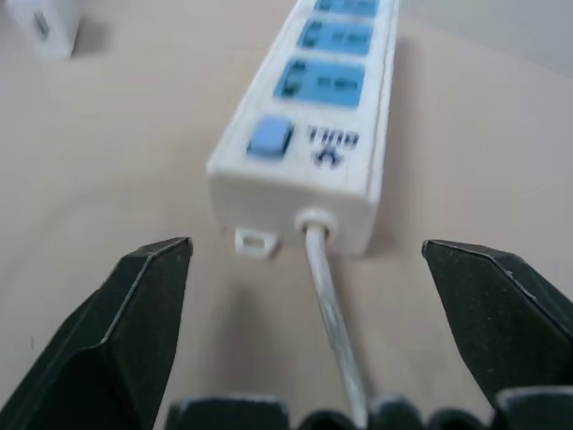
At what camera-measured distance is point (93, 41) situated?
240mm

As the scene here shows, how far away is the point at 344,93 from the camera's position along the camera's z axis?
0.490ft

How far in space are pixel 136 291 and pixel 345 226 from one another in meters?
0.078

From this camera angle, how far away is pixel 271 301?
13.9 cm

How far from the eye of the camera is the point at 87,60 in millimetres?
228

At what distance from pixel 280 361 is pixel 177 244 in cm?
5.7

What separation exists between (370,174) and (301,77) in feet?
0.195

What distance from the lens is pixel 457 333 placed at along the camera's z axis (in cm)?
8.7

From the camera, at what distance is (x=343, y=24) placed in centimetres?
18.5

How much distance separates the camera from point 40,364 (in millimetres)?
56

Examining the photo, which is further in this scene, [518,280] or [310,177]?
[310,177]

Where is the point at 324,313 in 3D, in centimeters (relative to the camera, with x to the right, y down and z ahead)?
(1.2, 3.2, 12.2)

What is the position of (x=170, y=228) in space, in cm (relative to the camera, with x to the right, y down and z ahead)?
(-4.8, 0.5, 15.2)

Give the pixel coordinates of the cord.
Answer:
(333, 308)

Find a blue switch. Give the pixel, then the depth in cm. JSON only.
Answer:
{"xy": [268, 138], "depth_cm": 12.4}

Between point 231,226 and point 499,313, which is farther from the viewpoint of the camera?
point 231,226

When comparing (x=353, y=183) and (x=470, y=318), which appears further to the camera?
(x=353, y=183)

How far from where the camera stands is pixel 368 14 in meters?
0.194

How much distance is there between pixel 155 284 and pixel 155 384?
19mm
